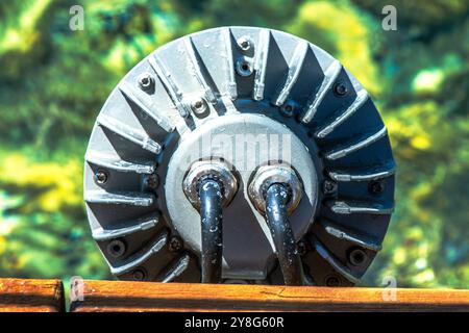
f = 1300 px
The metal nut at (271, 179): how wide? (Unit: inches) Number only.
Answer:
1.1
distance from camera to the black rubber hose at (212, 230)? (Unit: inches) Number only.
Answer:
24.5
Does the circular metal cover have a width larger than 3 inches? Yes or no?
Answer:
Yes.
